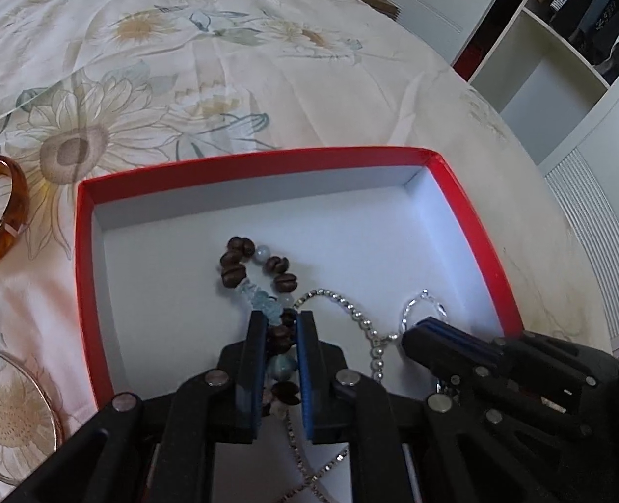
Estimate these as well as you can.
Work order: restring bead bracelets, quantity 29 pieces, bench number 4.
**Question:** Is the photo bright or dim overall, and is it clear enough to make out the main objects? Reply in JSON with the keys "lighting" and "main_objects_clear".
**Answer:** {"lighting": "somewhat dim", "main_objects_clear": true}

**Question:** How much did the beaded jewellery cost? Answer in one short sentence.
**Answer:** I can't tell what it cost from a photo.

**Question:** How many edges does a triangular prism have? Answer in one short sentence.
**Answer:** A triangular prism has nine edges.

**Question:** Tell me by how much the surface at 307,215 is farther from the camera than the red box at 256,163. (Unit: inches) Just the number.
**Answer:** 1.4

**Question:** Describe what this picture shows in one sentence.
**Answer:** A black robotic gripper reaches into an open box with a red rim and white interior that holds beaded and silvery jewellery, on a table covered with a floral cloth.

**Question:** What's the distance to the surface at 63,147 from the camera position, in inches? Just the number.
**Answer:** 5.1

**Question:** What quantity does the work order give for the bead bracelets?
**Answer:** 29 pieces

